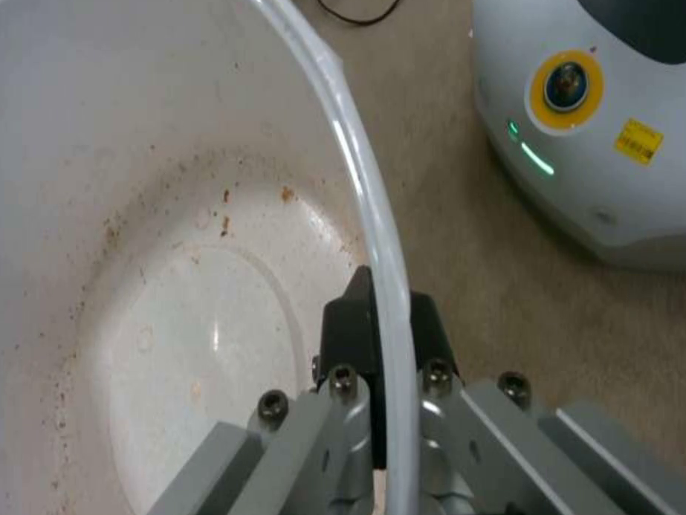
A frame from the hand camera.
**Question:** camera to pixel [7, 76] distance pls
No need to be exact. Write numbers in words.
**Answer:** seventeen centimetres

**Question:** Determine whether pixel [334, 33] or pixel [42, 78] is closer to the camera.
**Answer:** pixel [42, 78]

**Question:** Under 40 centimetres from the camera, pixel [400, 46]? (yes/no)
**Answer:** no

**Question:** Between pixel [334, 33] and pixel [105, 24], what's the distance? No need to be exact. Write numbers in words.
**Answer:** eighty-four centimetres

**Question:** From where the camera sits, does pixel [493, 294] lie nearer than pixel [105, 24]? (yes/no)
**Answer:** no

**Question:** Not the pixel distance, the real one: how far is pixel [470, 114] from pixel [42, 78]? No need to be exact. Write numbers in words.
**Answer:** seventy-three centimetres

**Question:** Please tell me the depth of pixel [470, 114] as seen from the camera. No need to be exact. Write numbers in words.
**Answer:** seventy-six centimetres

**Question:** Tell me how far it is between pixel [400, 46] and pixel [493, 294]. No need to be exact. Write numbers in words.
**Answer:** forty-eight centimetres

